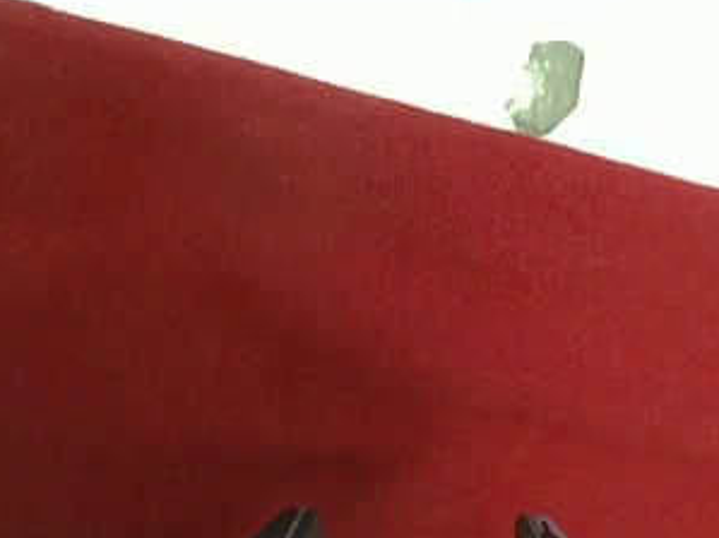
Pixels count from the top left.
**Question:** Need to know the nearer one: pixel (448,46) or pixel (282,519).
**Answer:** pixel (282,519)

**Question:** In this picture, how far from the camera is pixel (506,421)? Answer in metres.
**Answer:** 0.168 metres

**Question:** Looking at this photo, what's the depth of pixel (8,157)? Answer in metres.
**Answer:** 0.132 metres

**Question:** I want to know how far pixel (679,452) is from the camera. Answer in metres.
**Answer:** 0.186 metres

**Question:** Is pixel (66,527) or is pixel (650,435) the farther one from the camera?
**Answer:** pixel (650,435)

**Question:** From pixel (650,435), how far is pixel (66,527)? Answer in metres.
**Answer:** 0.110 metres

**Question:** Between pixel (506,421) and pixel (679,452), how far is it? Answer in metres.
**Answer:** 0.044 metres

